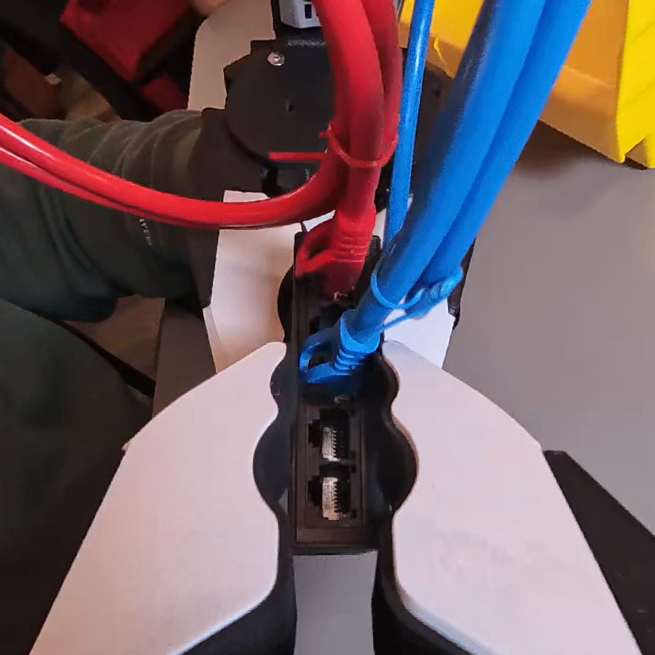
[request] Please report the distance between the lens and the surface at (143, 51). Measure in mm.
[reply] 1035
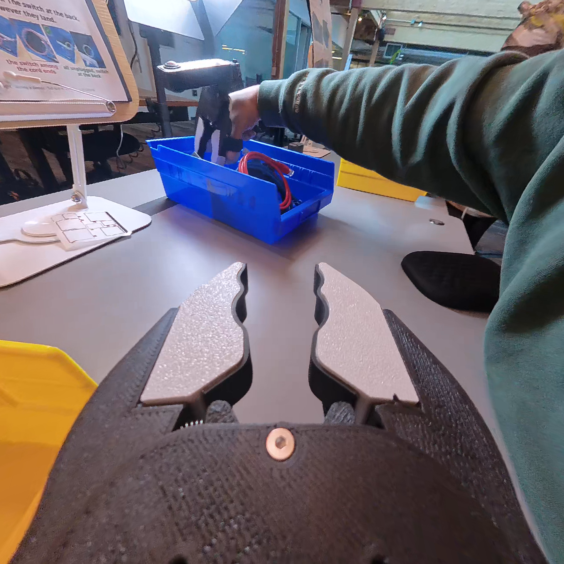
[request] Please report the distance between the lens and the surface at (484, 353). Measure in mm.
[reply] 242
